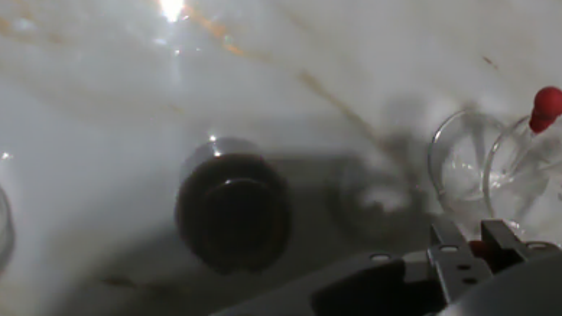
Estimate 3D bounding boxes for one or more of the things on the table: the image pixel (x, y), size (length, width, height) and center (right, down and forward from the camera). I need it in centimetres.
cup of dark liquid: [233, 209]; [4.8, 4.6, 10.0]; [-2.6, 1.8, 33.8] cm

